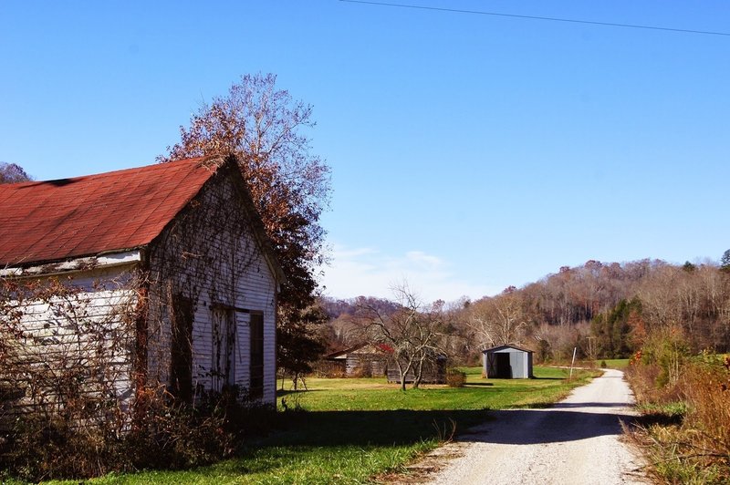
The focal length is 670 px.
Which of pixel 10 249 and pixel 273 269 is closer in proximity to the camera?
pixel 10 249

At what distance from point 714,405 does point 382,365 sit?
45128 mm

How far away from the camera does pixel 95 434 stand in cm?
1041

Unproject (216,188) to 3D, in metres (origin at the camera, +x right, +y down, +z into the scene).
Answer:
(-3.24, -1.19, 14.75)

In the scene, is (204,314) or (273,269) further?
(273,269)

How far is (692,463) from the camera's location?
376 inches

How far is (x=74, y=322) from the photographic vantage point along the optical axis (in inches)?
456

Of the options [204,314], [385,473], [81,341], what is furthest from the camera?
[204,314]

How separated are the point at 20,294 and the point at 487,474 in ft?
27.4

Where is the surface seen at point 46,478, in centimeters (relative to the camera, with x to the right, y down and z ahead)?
(-469, 348, 996)

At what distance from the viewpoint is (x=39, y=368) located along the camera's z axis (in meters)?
11.3

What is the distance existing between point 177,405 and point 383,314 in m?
32.4

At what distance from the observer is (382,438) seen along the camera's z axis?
13297 mm

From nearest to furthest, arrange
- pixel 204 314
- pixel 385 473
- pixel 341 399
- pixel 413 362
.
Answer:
pixel 385 473 → pixel 204 314 → pixel 341 399 → pixel 413 362

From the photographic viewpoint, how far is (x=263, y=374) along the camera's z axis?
16500 mm

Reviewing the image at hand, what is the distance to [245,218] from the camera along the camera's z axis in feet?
52.6

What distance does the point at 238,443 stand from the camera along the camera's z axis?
1159cm

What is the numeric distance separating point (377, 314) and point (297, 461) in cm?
2939

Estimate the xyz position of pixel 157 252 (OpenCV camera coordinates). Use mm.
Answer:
(-3746, 189, 12180)

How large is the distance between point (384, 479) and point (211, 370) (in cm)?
587

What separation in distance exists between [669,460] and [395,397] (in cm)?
2150

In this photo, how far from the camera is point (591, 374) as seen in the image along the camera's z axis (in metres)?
55.2

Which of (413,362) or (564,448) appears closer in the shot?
(564,448)
